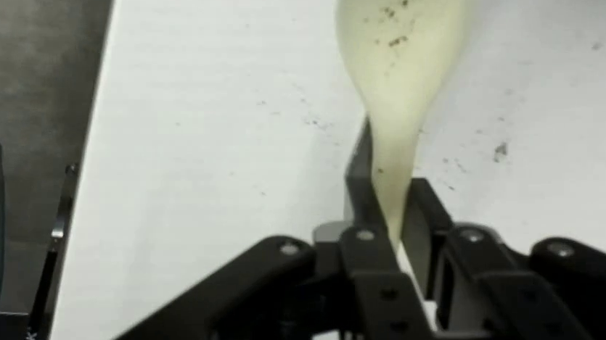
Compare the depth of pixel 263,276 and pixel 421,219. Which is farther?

pixel 421,219

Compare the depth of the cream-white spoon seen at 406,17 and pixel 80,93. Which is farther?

pixel 80,93

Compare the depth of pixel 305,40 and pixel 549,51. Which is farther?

pixel 549,51

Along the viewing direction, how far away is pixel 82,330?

about 338 millimeters

